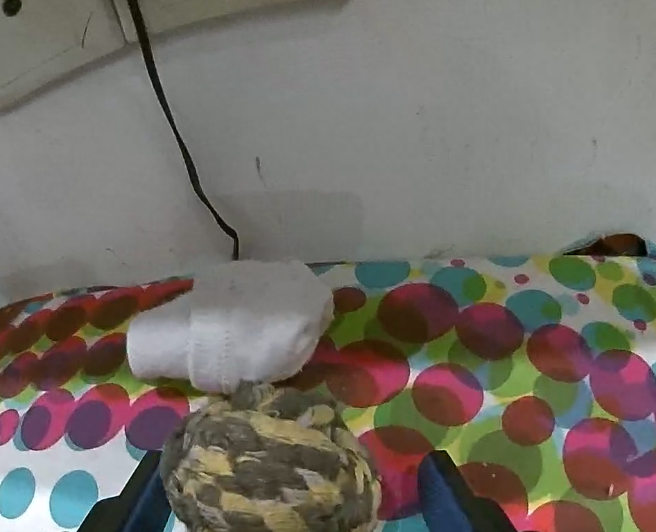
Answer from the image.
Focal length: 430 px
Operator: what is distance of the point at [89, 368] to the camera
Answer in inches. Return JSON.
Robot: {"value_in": 6.6}
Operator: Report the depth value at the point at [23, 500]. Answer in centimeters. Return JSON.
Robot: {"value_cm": 11.7}
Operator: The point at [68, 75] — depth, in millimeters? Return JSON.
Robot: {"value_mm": 141}
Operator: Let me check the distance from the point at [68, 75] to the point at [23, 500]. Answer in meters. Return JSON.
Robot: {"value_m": 0.175}
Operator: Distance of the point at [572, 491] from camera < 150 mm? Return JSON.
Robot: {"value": true}
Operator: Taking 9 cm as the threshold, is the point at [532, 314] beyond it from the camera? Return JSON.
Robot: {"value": true}
